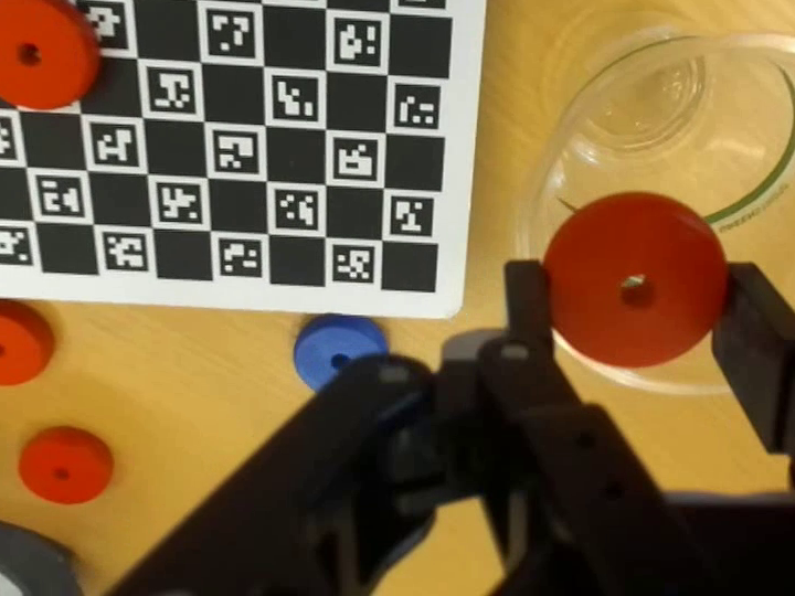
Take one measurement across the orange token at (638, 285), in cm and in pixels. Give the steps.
Real size ~ 3.6 cm
Edges: (623, 193), (652, 365)
Apparent size = sqrt((652 - 623)**2 + (365 - 193)**2) = 174 px
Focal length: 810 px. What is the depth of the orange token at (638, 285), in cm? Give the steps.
Depth = focal length * real size / apparent size = 810 * 3.6 / 174 = 16.8 cm
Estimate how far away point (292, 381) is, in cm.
33.9
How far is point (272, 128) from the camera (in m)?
0.270
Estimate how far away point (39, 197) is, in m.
0.277
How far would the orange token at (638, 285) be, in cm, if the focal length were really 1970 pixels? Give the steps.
Depth = focal length * real size / apparent size = 1970 * 3.6 / 174 = 40.8 cm
